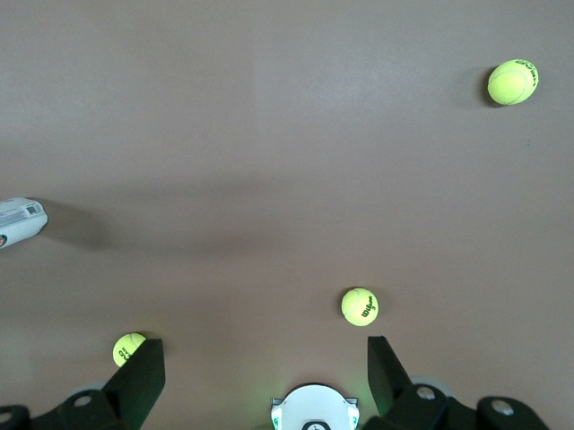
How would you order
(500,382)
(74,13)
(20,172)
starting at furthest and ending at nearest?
(500,382), (20,172), (74,13)

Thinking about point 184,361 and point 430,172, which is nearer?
point 430,172

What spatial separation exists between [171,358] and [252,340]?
18.1cm

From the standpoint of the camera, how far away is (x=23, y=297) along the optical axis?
0.708 metres

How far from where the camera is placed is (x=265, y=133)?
0.608m

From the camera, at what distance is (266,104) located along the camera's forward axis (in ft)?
1.951

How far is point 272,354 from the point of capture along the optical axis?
72.7 cm

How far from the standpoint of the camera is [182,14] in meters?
0.560

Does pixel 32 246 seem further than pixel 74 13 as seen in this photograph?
Yes

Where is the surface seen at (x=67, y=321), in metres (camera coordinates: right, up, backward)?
(-0.463, -0.220, -0.719)

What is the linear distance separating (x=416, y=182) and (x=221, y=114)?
367 mm

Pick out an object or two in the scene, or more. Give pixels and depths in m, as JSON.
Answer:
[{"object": "can", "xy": [20, 221], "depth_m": 0.583}]

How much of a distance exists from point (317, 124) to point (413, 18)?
0.734 feet

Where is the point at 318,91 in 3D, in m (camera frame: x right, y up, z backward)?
(0.050, 0.211, -0.586)

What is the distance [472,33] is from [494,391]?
709mm

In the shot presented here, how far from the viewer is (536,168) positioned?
610 mm

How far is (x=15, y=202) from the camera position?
609 millimetres

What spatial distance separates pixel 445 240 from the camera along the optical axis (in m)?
0.651
